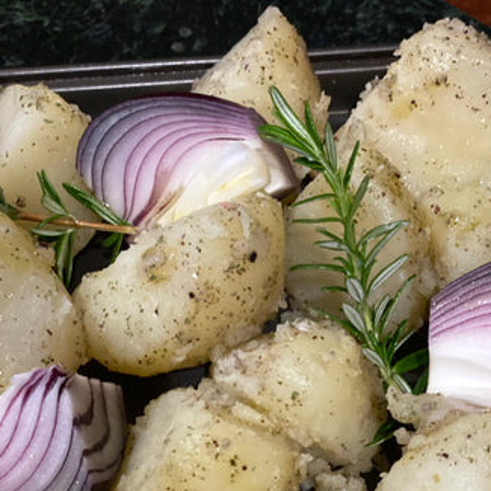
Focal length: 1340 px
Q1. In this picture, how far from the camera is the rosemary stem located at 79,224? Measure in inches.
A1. ~15.9 in

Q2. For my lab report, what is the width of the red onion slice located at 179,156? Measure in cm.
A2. ~3.6 cm

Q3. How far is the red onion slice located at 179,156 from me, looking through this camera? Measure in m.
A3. ~0.403 m

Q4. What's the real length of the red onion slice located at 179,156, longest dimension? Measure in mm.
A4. ~63 mm

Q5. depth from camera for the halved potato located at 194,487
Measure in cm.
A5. ~35.9 cm

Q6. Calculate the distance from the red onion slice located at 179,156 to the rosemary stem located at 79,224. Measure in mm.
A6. ~36 mm

